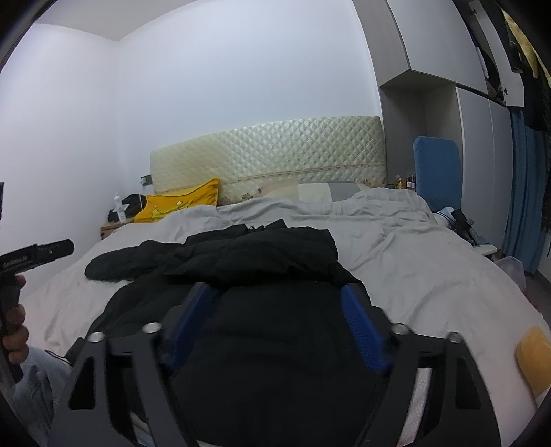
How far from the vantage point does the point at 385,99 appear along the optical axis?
1133mm

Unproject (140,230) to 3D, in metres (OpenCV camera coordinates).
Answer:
(-0.746, 0.008, 1.008)

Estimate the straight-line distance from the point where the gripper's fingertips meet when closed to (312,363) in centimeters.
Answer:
18.2

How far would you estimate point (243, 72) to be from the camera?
1.226m

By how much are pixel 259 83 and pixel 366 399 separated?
5.457 feet

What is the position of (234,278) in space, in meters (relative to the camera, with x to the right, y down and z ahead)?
(-0.086, 0.105, 0.439)

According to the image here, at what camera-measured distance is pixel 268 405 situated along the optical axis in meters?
0.176

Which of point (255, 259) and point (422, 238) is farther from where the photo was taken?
point (422, 238)

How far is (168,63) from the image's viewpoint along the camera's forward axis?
1.197m

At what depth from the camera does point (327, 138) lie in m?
1.270

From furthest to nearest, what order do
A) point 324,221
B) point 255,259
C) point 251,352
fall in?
point 324,221
point 255,259
point 251,352

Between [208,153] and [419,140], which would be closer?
[419,140]

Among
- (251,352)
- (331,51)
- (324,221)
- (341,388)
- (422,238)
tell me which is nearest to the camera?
(341,388)

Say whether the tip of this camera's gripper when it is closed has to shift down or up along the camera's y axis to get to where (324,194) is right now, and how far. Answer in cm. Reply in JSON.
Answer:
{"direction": "up", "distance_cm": 22.0}

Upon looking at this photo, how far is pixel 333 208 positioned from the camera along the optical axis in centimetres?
89.6

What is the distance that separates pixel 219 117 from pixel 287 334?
150.7 centimetres

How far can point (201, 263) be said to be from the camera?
18.20 inches

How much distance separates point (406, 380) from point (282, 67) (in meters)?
1.666

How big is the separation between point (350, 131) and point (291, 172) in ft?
1.621

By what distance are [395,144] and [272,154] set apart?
2.923 feet

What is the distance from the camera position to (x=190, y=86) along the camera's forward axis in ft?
4.202

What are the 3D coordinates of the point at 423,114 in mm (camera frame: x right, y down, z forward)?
(1118, -862, 1119)

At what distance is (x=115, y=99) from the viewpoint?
4.261 ft

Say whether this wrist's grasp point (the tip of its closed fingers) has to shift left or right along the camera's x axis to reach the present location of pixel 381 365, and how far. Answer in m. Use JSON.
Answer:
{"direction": "right", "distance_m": 0.038}

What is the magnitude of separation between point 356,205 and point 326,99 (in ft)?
2.907

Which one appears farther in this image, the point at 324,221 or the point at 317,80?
the point at 317,80

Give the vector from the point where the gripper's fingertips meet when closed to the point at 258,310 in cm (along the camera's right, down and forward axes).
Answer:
(-2.9, 10.7, 22.4)
